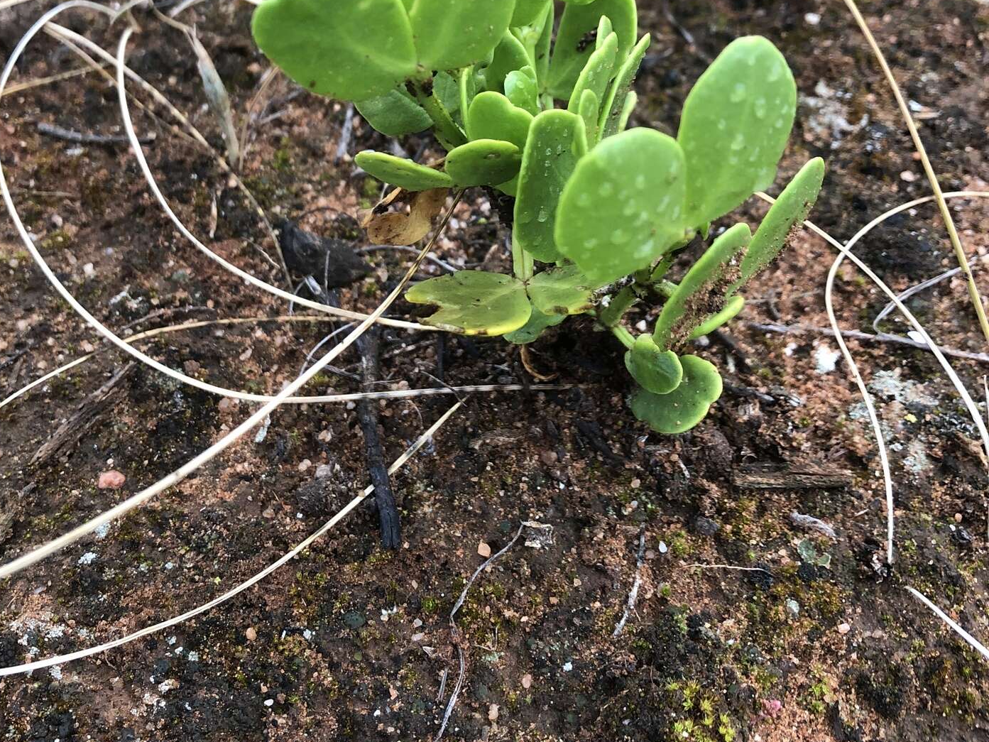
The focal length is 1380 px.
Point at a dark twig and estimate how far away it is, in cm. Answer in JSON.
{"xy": [377, 445], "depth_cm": 24.1}
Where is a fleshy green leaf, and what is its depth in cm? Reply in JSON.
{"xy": [735, 126], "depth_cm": 18.9}
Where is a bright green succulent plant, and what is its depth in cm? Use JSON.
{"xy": [493, 47], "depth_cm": 20.2}
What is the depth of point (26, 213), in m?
0.288
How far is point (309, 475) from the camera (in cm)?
24.2
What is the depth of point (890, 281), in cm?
26.9
